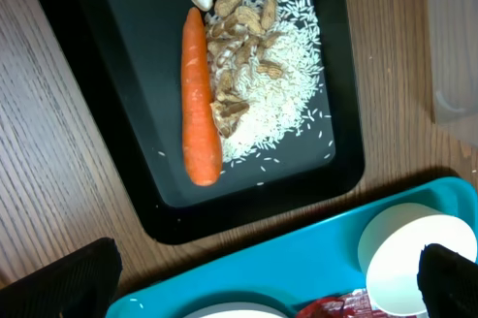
Query: Swiping the carrot away from the gripper: left or right, from the camera's view?
Result: Left.
Query: Is the horizontal gap from the shallow black rectangular tray at [115, 9] to the left edge bigger than half the image width?
Result: No.
